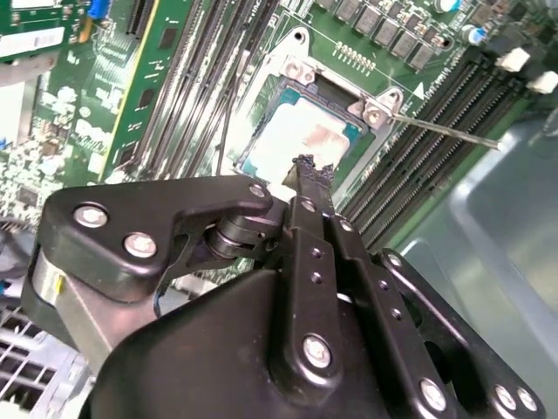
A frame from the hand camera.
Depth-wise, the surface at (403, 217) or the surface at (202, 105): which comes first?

The surface at (202, 105)

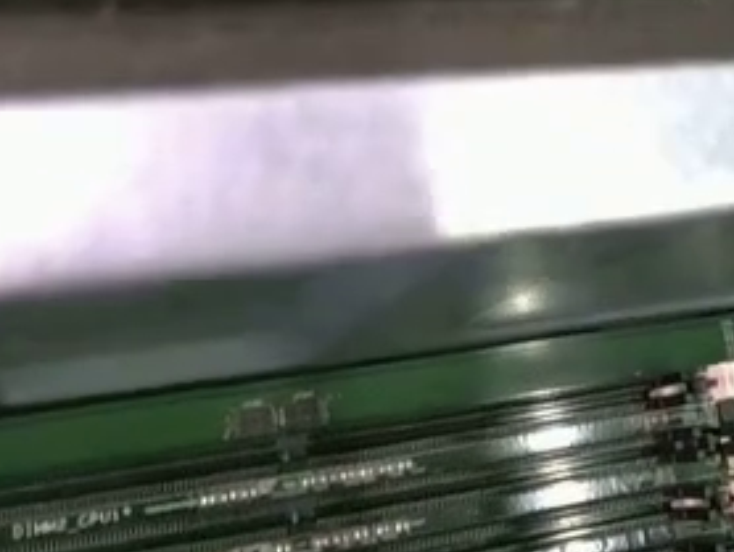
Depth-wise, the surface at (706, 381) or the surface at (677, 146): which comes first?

The surface at (677, 146)

